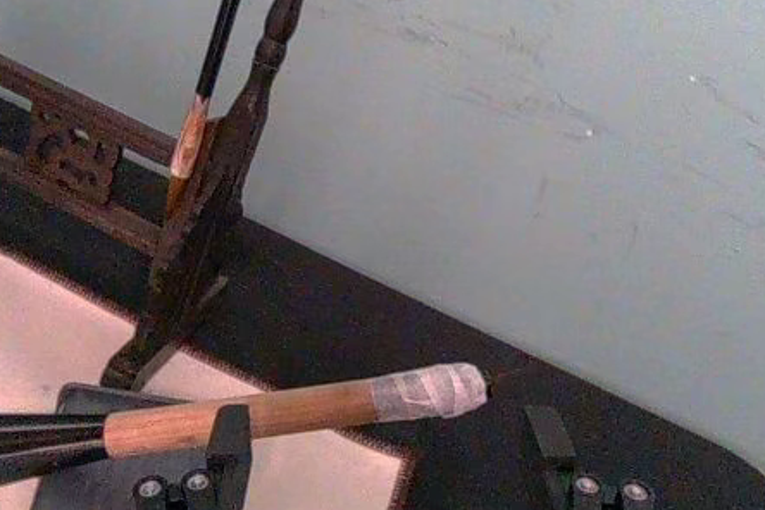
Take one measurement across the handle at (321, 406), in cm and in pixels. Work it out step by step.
Real span: about 11.3 cm
Opposite edges: (104, 433), (484, 386)
Apparent span = sqrt((484 - 104)^2 + (433 - 386)^2) = 383 px
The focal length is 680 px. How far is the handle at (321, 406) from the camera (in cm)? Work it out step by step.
Distance = focal length * real span / apparent span = 680 * 11.3 / 383 = 20.1 cm
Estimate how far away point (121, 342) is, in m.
0.334
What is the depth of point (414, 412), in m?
0.202
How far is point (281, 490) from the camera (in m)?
0.293
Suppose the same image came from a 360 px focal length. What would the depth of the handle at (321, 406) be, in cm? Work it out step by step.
Distance = focal length * real span / apparent span = 360 * 11.3 / 383 = 10.6 cm
